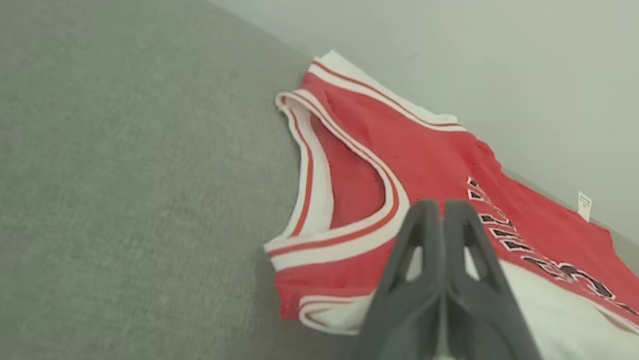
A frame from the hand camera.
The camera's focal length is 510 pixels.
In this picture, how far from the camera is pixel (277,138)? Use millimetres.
362 millimetres
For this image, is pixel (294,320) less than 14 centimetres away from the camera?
nope
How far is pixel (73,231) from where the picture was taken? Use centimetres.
23.6 centimetres
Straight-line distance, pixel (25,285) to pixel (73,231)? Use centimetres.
3.1 centimetres
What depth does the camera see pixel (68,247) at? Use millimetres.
230 millimetres
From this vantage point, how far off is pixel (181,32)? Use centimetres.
40.8 centimetres
